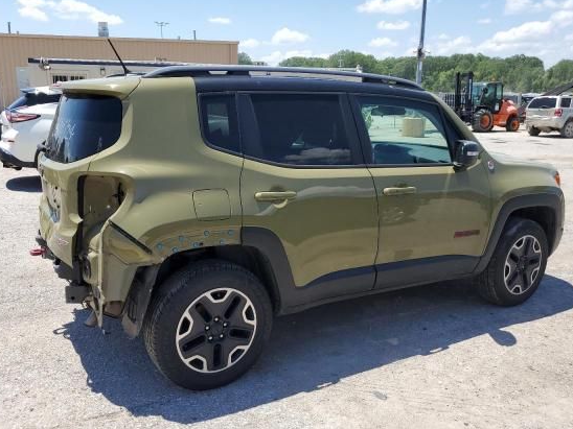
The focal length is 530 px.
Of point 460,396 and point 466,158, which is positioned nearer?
point 460,396

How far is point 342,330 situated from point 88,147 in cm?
228

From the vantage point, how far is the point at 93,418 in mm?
2872

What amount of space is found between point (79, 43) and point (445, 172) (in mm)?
31231

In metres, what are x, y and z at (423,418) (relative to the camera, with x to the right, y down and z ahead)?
(0.77, 1.14, 2.99)

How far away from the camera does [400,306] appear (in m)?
4.58

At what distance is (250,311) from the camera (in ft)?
10.6

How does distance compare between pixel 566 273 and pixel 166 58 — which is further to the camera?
pixel 166 58

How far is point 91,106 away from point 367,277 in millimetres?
2108

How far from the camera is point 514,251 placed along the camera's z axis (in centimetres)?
446

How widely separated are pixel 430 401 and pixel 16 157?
813 centimetres

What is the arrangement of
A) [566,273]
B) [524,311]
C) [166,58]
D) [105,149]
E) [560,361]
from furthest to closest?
1. [166,58]
2. [566,273]
3. [524,311]
4. [560,361]
5. [105,149]

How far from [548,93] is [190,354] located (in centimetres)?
3422

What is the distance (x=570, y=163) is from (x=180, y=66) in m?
14.6

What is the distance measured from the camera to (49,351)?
3.59m

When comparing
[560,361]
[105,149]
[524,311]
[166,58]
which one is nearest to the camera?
[105,149]

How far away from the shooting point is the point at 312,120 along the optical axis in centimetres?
351

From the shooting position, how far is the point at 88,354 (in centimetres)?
358

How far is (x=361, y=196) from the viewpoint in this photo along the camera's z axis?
3551 millimetres

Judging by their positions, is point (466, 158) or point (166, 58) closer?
point (466, 158)

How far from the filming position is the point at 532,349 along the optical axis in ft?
12.7

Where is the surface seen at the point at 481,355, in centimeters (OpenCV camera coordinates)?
(136, 98, 373)

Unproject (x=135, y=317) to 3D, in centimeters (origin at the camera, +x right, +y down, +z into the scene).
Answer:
(-85, 59, 297)
